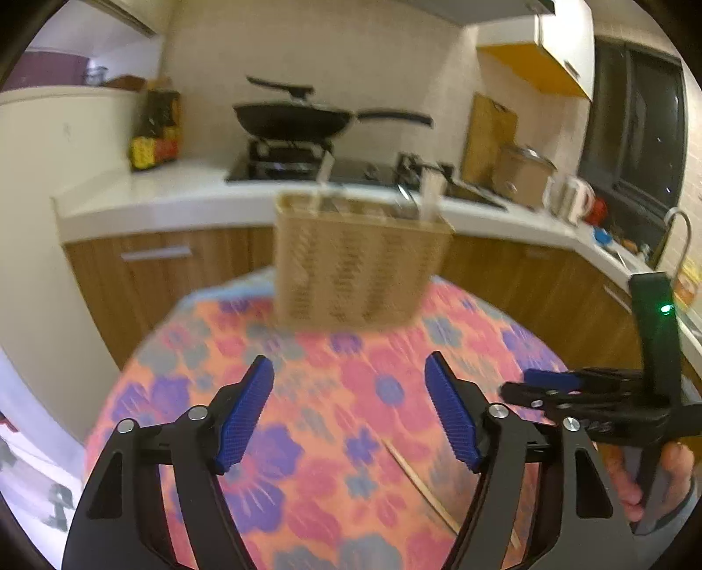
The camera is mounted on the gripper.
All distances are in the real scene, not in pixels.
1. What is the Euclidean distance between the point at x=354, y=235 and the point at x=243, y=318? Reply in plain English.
My estimate is 0.173 metres.
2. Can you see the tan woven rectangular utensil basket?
Yes.
